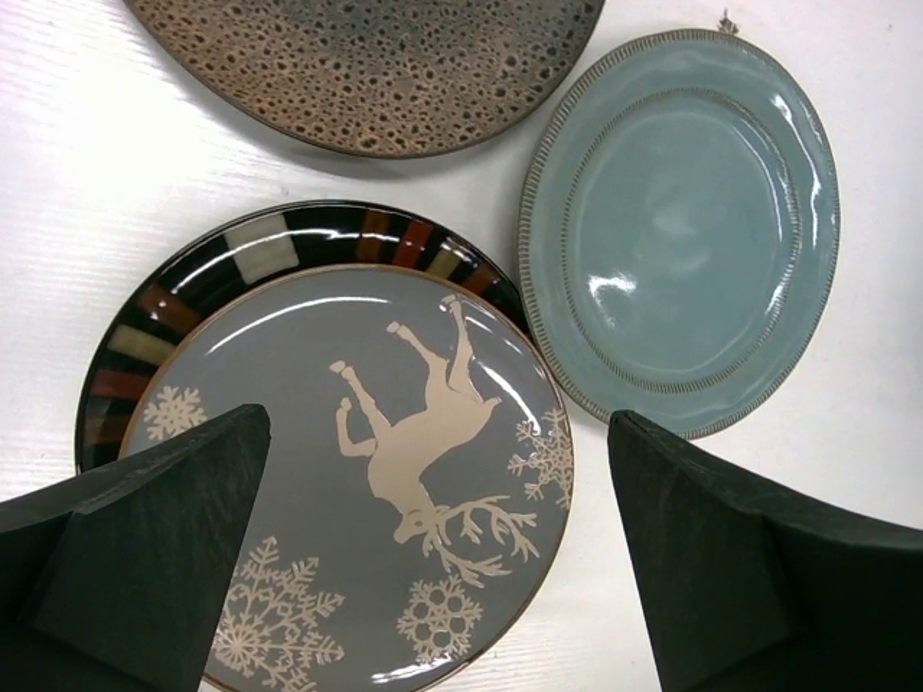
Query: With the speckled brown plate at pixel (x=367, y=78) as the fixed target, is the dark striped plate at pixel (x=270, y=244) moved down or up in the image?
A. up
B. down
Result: A.
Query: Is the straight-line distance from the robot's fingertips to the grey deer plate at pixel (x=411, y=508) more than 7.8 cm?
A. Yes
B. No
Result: A.
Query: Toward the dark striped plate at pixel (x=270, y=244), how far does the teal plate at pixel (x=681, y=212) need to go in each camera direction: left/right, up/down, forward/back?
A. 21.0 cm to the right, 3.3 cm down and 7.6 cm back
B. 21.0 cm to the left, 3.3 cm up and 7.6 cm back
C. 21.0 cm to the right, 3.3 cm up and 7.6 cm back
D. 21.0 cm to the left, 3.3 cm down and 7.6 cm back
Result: D.
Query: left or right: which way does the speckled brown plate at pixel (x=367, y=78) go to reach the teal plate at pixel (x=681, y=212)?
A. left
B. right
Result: B.
